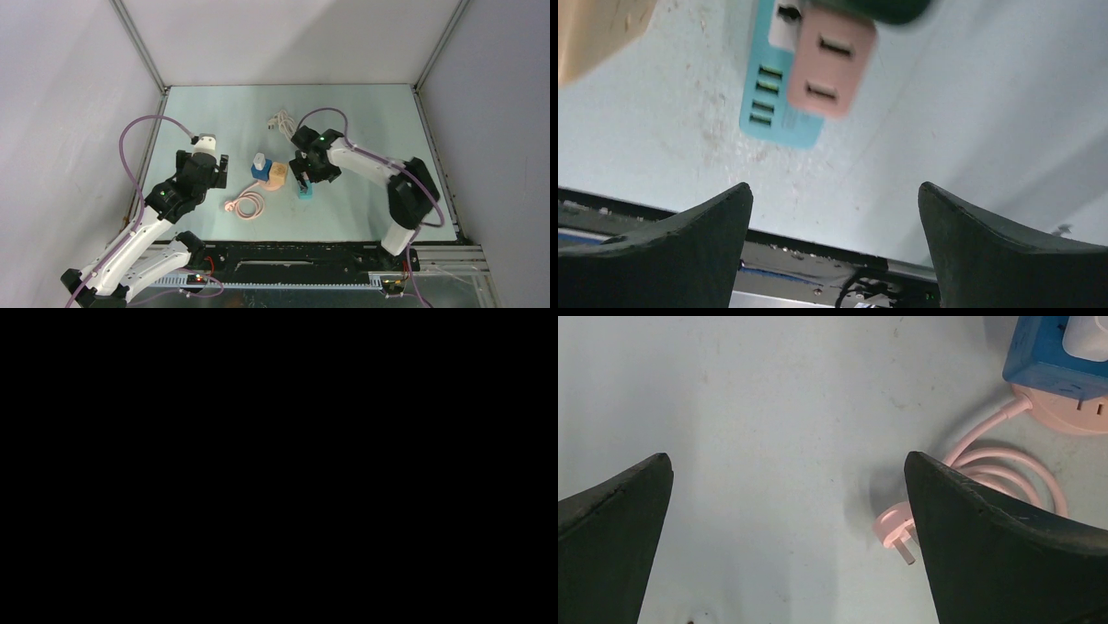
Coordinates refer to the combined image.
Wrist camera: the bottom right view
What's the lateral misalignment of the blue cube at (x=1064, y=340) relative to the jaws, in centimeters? Best guess: 15.6 cm right.
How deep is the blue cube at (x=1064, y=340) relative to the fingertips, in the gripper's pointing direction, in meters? Roughly 0.092 m.
